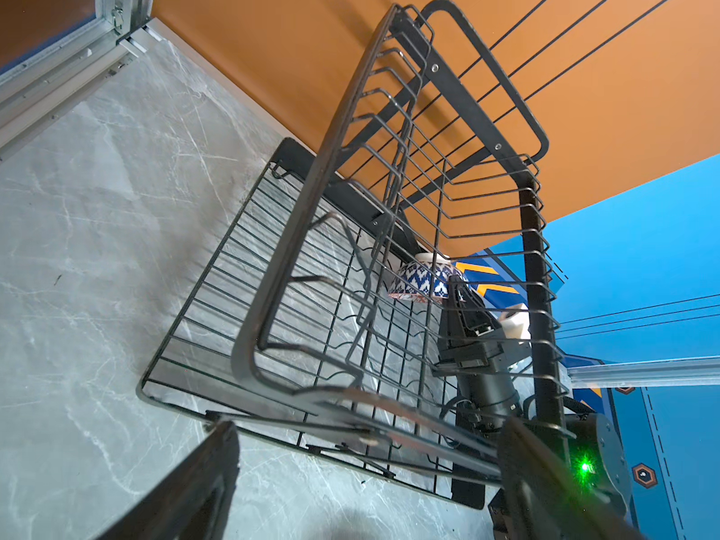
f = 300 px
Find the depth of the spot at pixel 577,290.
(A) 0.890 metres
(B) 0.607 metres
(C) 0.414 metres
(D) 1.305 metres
B
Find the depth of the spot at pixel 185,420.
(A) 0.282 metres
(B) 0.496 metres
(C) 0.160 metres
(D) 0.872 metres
A
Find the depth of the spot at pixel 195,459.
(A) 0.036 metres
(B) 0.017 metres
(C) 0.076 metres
C
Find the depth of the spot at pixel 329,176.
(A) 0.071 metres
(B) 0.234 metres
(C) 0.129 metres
C
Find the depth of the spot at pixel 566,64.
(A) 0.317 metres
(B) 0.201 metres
A
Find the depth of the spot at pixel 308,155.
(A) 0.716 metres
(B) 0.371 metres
B
